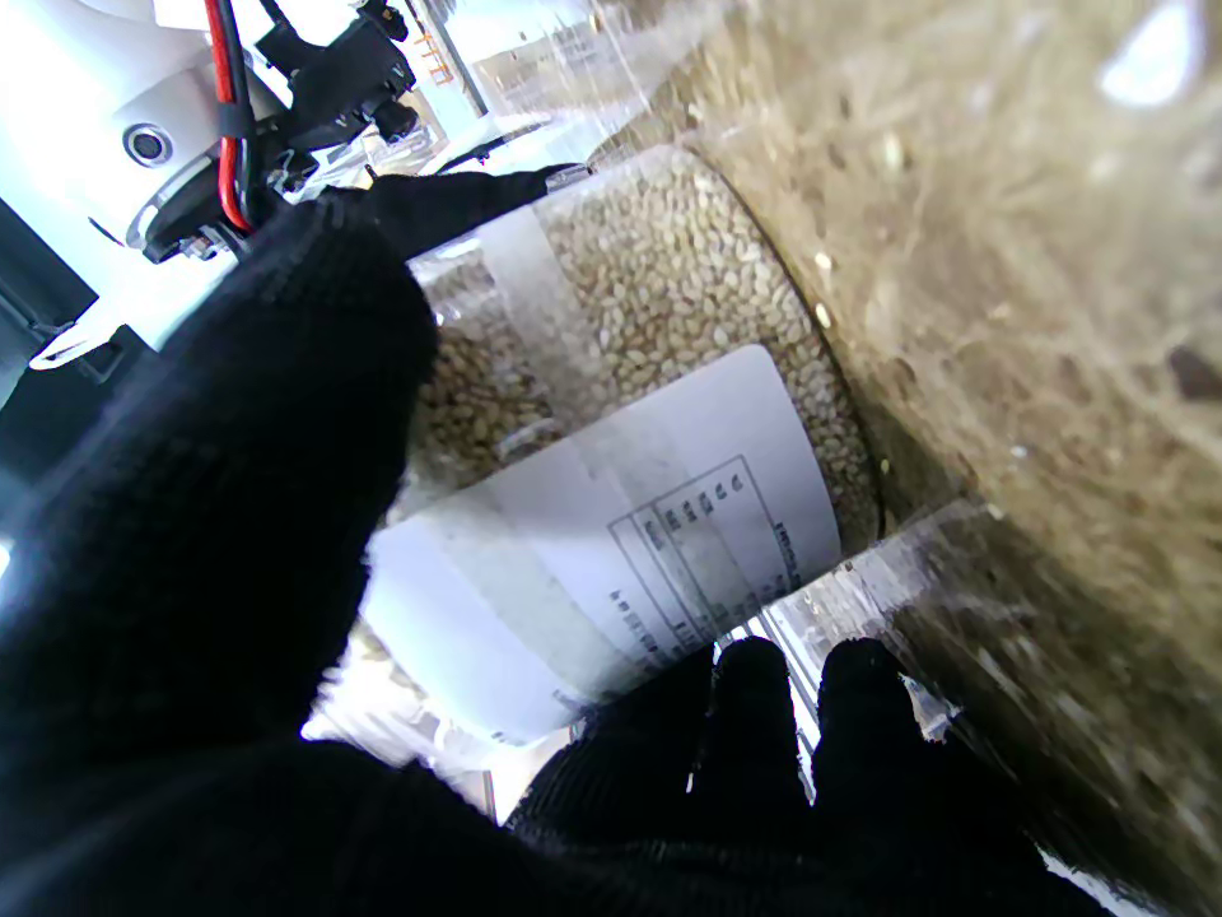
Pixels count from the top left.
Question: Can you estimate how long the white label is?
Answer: close to 0.061 m

